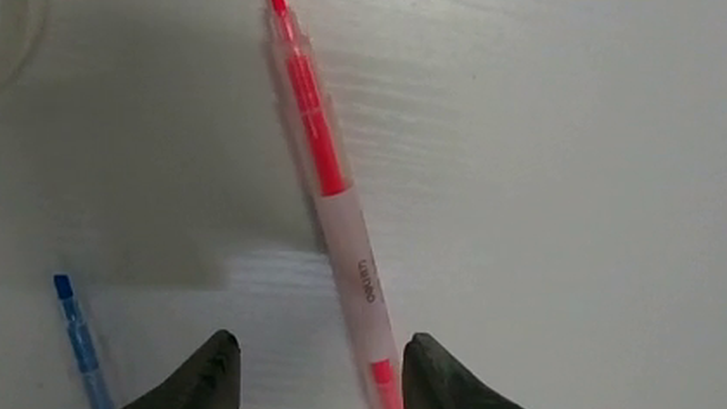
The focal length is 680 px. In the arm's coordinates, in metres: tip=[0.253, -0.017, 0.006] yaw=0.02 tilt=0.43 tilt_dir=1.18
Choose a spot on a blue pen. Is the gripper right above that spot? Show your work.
Blue pen: pixel (80, 333)
Going straight down, the gripper lands at: (304, 300)
Offset right in the picture: about -0.053 m
Offset up in the picture: about -0.001 m
Picture right, in the arm's axes = (cos(yaw), sin(yaw)) = (cos(0.02), sin(0.02)) = (1.000, 0.020)
Picture up, in the arm's axes = (-sin(yaw), cos(yaw)) = (-0.020, 1.000)
Move = offset right * picture right + offset up * picture up = -0.053 * (1.000, 0.020) + (-0.001) * (-0.020, 1.000) = (-0.053, -0.002) m
Target = tip + move = (0.253, -0.017) + (-0.053, -0.002) = (0.200, -0.019) m
Distance to move = sqrt((-0.053)^2 + (-0.002)^2) = 0.053 m
Lined up (within 0.02 m)? 0.053 >= 0.02, so no
